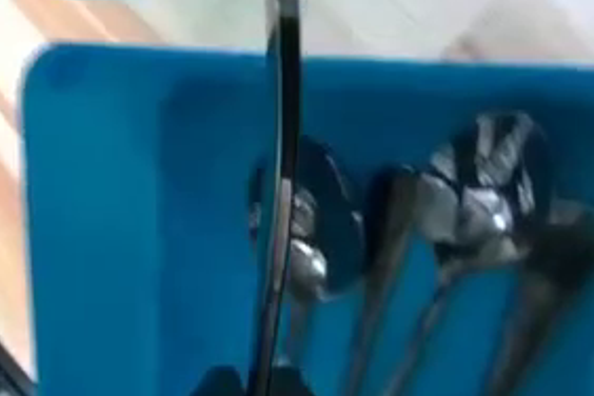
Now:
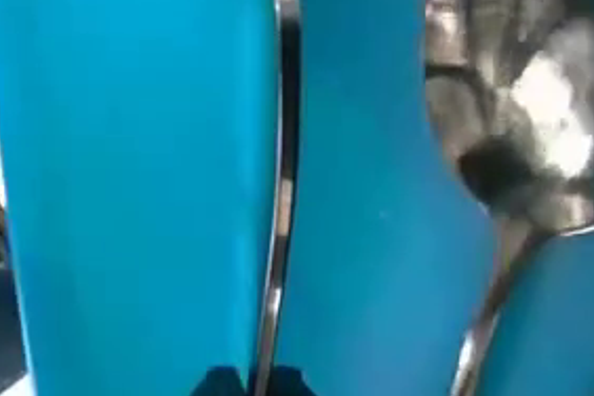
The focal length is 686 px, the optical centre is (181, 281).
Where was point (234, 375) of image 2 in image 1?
on the gripper
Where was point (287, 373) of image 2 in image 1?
on the gripper
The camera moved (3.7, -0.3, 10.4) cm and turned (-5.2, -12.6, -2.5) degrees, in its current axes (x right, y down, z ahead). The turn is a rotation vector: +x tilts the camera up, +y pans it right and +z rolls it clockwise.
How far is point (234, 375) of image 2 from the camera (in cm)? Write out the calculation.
Match in image 1: it moves with the camera, so can't triangulate
Depth by eye ≈ 10.1 cm
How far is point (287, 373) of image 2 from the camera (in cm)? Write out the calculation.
Match in image 1: it moves with the camera, so can't triangulate
Depth by eye ≈ 10.2 cm
